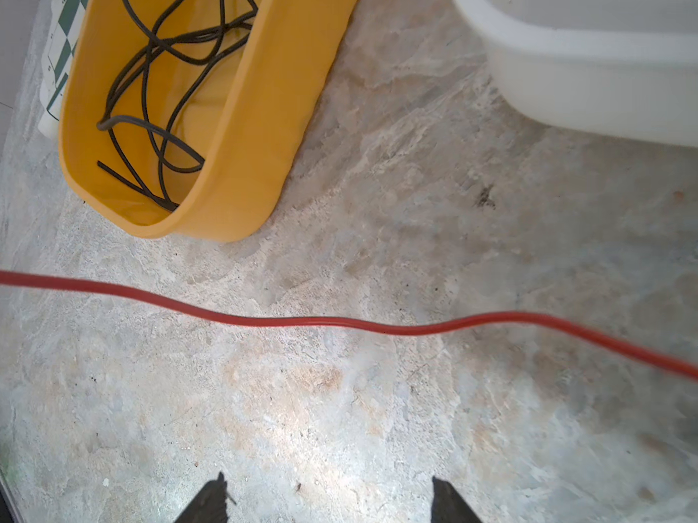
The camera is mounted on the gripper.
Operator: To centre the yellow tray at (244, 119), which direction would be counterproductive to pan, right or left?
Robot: right
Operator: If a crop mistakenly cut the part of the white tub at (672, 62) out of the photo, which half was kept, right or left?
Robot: left
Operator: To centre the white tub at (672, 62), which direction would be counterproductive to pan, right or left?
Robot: left
